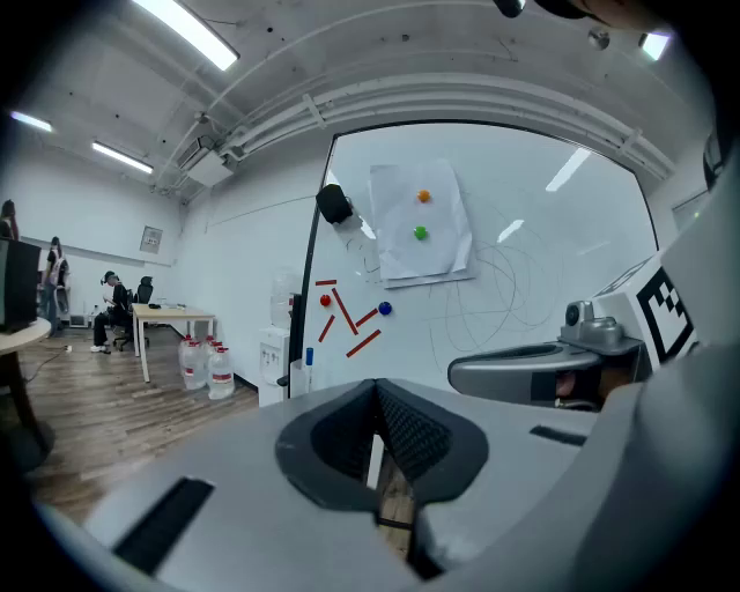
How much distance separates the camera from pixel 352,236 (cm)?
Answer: 42.7 cm
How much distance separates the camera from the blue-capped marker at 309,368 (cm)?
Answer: 36.7 cm
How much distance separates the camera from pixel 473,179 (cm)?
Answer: 34.4 cm
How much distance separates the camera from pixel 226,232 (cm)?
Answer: 207.8 cm
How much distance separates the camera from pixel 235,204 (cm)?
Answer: 208.5 cm
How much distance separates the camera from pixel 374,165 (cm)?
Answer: 37.9 cm
